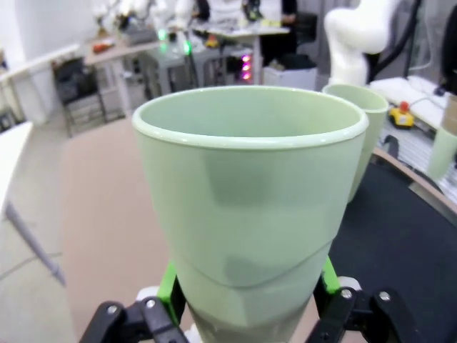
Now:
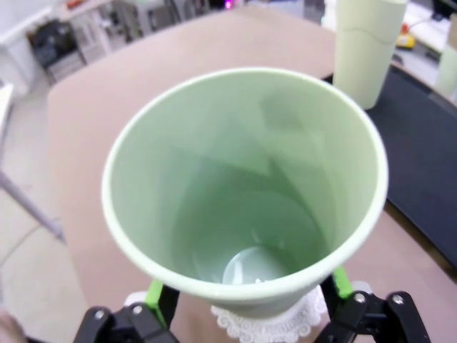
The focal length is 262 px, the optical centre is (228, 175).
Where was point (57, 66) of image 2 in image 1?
[76, 105]
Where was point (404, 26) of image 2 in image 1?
[404, 105]
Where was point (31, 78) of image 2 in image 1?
[50, 110]
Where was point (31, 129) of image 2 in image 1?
[42, 161]
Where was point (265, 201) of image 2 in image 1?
hidden
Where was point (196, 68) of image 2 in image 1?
hidden
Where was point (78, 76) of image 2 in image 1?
[93, 136]
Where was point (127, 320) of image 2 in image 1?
on the gripper
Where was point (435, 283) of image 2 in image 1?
out of view
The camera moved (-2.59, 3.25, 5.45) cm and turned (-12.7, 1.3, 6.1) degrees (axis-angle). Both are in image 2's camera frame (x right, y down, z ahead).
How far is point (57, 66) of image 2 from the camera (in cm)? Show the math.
Match in image 1: (76, 105)
Lens distortion: too large to triangulate
Depth ≈ 268.9 cm
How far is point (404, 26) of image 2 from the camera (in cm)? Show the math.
Match in image 1: (404, 105)
Lens distortion: too large to triangulate
Depth ≈ 64.7 cm
